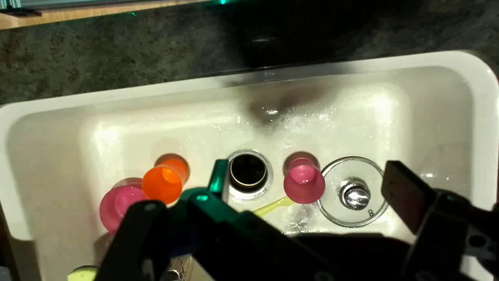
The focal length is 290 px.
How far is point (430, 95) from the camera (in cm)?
48.8
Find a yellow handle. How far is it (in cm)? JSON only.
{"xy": [266, 209], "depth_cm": 62.8}
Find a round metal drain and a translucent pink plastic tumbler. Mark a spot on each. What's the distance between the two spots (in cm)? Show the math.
Round metal drain: at (252, 173), depth ≈ 61.8 cm
Translucent pink plastic tumbler: at (304, 178), depth ≈ 58.0 cm
Gap across the image ≈ 10.6 cm
Depth gap = 61.8 - 58.0 = 3.8 cm
Straight-line distance = √(gap across the image² + depth gap²) = √(10.6² + 3.8²) = 11.3 cm
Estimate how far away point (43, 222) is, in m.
0.491
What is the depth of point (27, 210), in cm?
47.3
